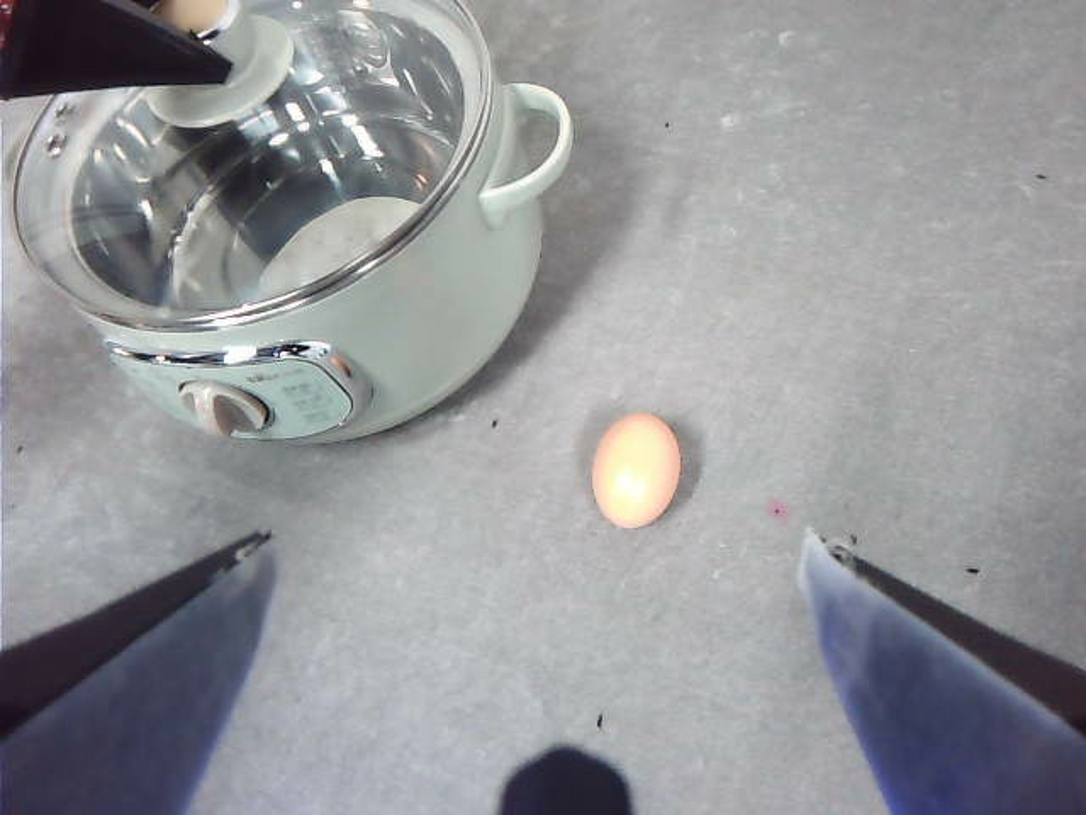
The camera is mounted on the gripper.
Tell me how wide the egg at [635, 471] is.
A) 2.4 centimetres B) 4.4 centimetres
B)
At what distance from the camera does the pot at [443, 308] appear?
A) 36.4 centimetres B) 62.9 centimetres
A)
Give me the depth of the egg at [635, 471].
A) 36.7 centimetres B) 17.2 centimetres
A)
